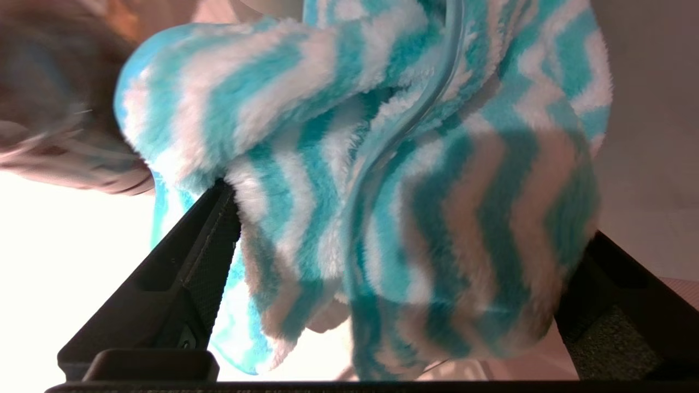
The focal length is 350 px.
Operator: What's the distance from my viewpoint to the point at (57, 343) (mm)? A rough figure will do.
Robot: 245 mm.
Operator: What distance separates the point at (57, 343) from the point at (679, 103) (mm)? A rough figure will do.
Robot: 376 mm.
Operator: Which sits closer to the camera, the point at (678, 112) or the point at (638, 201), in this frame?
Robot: The point at (678, 112).
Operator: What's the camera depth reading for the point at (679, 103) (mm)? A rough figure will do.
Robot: 134 mm.
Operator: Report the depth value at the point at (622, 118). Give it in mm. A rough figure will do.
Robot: 160 mm.
